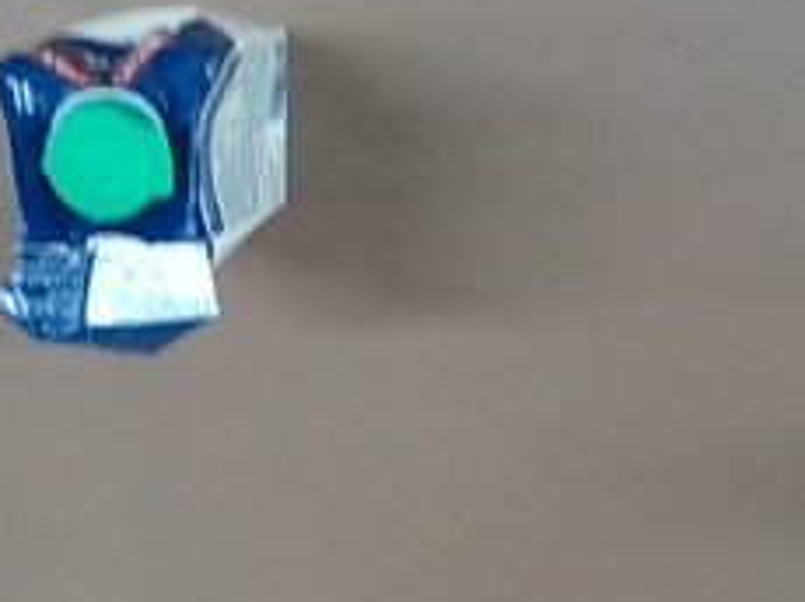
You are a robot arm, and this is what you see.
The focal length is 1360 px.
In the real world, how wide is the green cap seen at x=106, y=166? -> 3.4cm
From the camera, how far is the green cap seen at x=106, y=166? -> 35.6cm
